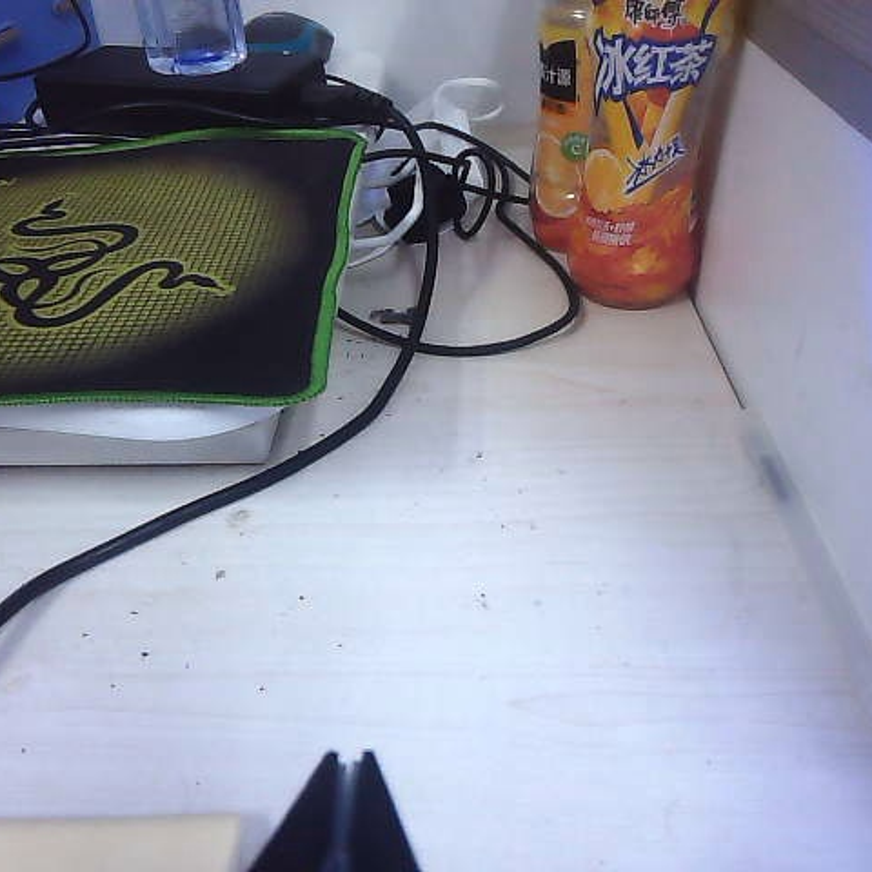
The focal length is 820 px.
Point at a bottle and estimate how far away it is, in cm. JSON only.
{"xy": [193, 37], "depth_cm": 45.8}
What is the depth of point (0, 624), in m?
0.285
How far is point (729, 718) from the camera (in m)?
0.248
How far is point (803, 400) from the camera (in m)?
0.309
